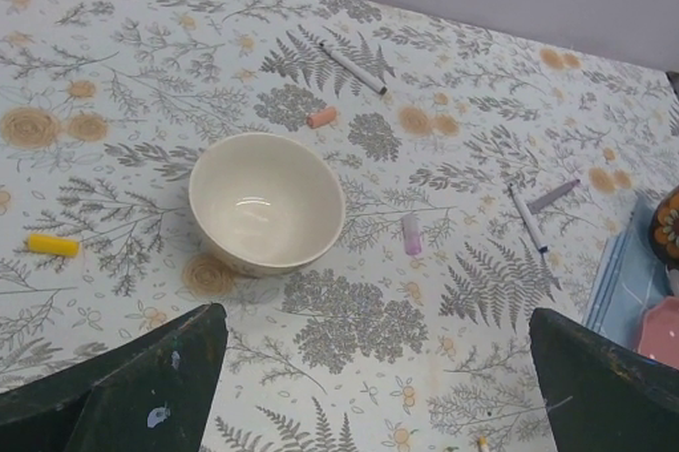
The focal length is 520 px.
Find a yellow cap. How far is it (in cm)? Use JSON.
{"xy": [48, 245], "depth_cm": 36.8}
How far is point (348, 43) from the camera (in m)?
0.59
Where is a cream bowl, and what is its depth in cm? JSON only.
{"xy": [266, 198], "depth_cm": 43.3}
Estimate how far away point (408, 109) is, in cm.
57.8
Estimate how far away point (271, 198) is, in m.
0.43
